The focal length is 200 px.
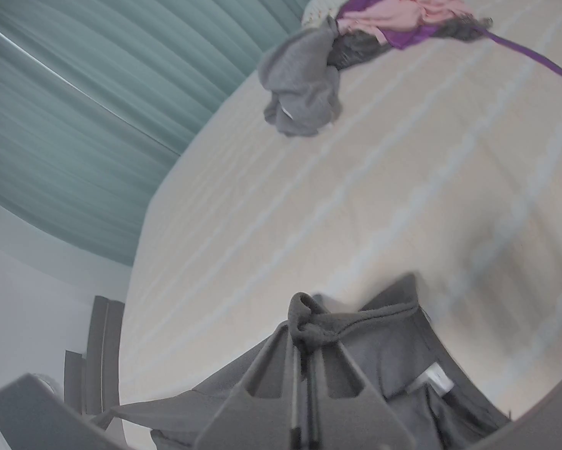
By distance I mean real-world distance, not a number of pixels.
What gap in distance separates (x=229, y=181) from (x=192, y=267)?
0.206 meters

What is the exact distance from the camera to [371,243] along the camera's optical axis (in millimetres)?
177

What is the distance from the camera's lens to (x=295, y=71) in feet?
0.856

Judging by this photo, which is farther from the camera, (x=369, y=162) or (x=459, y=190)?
(x=369, y=162)

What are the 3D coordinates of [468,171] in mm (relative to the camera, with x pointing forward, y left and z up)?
(131, -170, 48)

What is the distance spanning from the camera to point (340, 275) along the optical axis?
0.613 ft

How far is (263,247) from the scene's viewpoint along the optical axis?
0.278m

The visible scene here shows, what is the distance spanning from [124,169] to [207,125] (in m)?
1.029

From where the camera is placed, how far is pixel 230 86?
122.8 centimetres

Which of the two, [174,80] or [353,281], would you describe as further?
[174,80]

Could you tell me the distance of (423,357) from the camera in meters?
0.102

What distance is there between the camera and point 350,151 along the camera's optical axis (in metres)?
0.236

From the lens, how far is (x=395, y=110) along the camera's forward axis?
21.0 centimetres

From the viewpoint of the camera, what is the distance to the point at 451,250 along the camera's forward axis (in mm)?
126

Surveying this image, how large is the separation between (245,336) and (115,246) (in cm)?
251.5

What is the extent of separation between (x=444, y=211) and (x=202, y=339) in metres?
0.372

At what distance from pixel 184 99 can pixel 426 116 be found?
154.6cm

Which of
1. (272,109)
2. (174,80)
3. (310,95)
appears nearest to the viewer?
(310,95)

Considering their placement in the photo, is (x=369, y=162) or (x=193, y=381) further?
(x=193, y=381)

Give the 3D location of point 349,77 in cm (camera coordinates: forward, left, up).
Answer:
(30.6, -12.6, 27.9)

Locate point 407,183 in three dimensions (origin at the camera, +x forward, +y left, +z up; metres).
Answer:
(0.171, -0.125, 0.041)

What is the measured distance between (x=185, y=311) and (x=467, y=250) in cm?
44.6

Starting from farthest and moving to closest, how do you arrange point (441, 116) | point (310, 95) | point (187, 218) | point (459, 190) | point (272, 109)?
point (187, 218) > point (272, 109) > point (310, 95) > point (441, 116) > point (459, 190)
